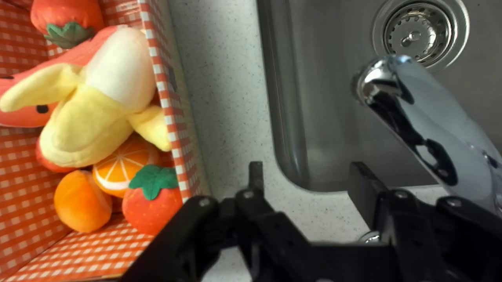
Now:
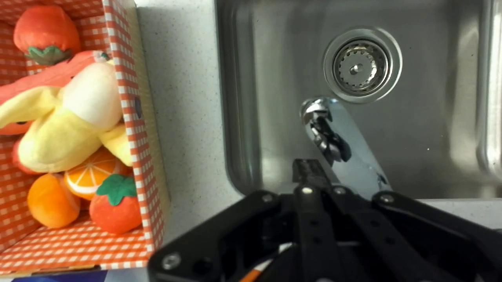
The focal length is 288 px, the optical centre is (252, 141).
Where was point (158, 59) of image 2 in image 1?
[189, 33]
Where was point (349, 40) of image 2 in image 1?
[401, 5]
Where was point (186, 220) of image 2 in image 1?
hidden
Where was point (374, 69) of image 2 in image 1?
[432, 36]
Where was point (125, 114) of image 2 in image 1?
[159, 82]
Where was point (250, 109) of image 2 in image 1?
[291, 93]
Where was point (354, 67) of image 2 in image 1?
[408, 37]
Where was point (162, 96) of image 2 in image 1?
[196, 75]
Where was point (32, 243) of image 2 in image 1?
[61, 250]
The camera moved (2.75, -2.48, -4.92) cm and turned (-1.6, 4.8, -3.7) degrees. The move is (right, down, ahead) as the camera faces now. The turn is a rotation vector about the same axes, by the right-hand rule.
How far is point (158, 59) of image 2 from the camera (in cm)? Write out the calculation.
Match in image 1: (189, 33)
Lens distortion: small
Without the rotation = (189, 33) rotated by (1.6, -4.8, 3.7) degrees = (170, 17)
Shift in y = 17 − 59 = -42 px
Pixels from centre = 17 − 141 = -124 px
Depth = (focal length × move down − pixels from centre × move ahead) ÷ shift = (288 × (-2.48) − (-124) × (-4.92)) ÷ (-42) = (-714.24 − 610.08) ÷ (-42) = -1324.32 ÷ (-42) = 31.5 cm
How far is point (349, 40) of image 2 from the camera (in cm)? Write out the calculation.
Match in image 1: (401, 5)
Lens distortion: small
Without the rotation = (401, 5) rotated by (1.6, -4.8, 3.7) degrees = (382, 10)
Shift in x = 382 − 349 = 33 px
Pixels from centre = 382 − 252 = 130 px
Depth = (focal length × move right − pixels from centre × move ahead) ÷ shift = (288 × 2.75 − 130 × (-4.92)) ÷ 33 = (792 − (-639.6)) ÷ 33 = 1431.6 ÷ 33 = 43.4 cm
